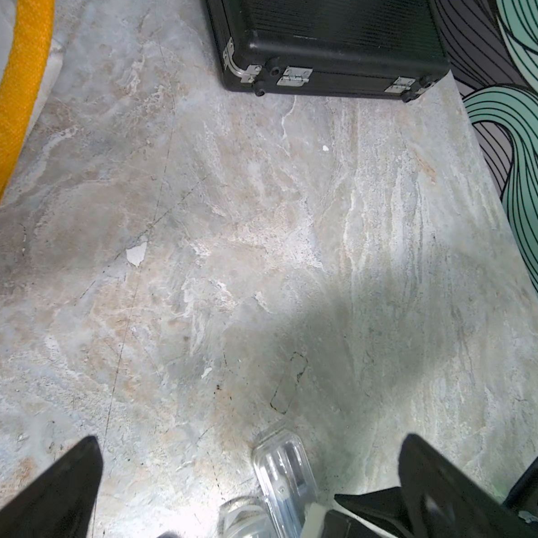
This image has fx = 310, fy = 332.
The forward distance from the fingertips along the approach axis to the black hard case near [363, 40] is 13.3 inches.
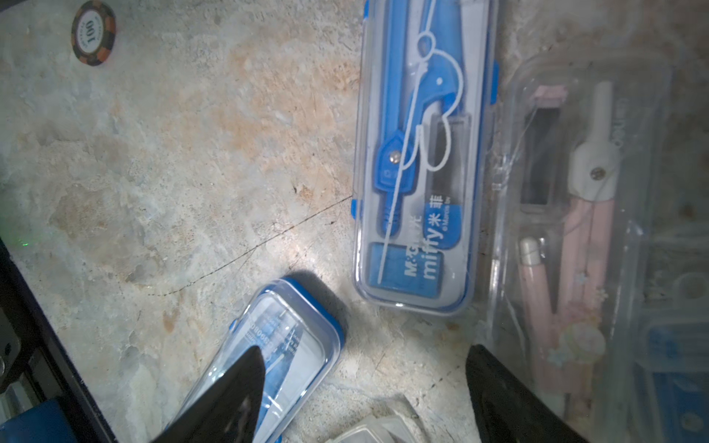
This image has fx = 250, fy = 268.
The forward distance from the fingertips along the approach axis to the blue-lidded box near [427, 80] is 2.2 inches.
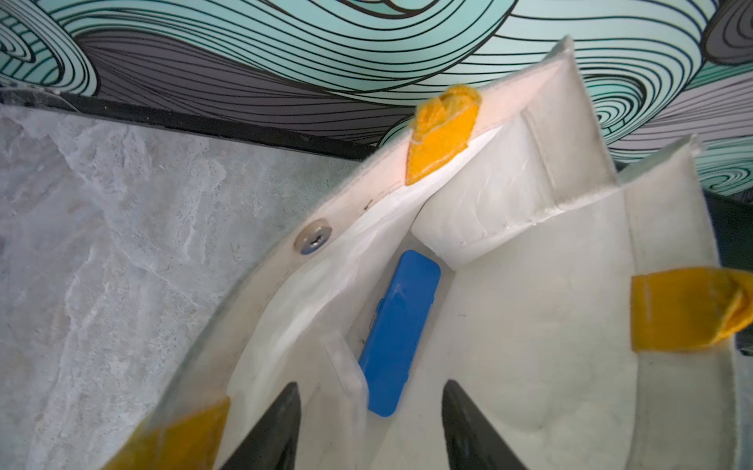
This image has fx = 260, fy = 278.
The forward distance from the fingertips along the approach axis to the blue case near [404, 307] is 6.3 inches.
